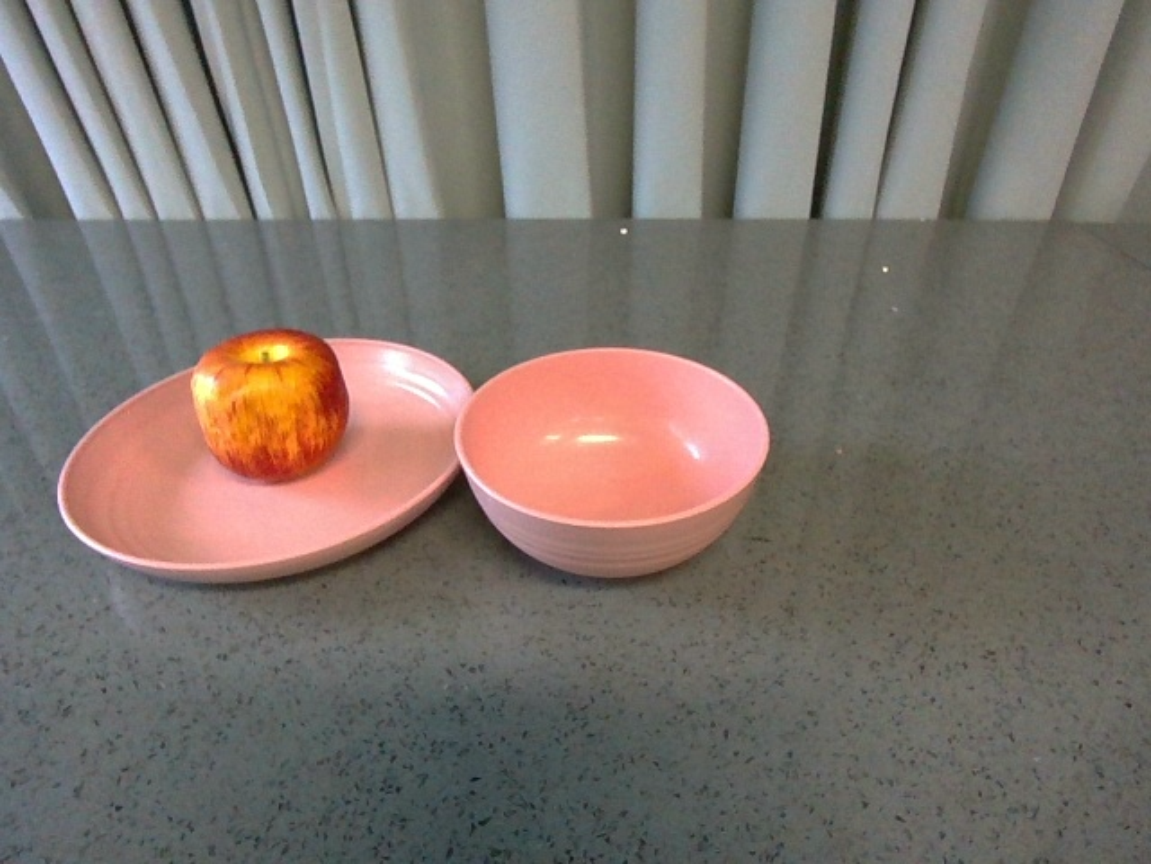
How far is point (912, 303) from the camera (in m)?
0.553
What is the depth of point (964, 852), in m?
0.214
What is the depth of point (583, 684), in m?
0.263
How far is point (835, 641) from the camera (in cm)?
27.8
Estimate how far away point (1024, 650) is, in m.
0.274
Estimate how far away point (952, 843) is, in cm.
21.5
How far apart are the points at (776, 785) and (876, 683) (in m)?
0.062
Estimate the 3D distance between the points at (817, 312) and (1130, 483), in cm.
24.2
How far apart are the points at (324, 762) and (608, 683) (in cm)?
10.2
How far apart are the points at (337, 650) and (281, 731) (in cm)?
3.6
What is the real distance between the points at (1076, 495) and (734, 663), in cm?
21.5
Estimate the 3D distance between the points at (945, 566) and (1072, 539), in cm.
7.1
